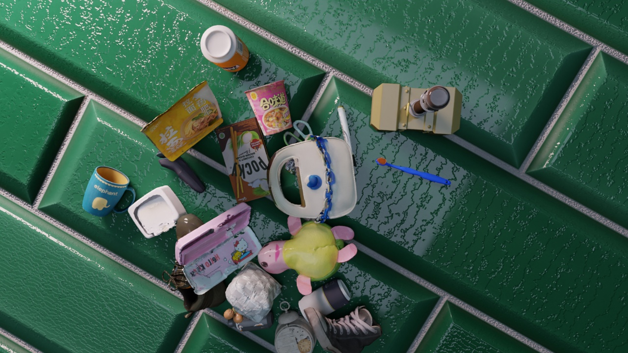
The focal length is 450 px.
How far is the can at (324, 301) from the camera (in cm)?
107.2
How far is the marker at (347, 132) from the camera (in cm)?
106.2
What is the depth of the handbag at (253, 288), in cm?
103.0
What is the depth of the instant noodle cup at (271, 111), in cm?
103.8
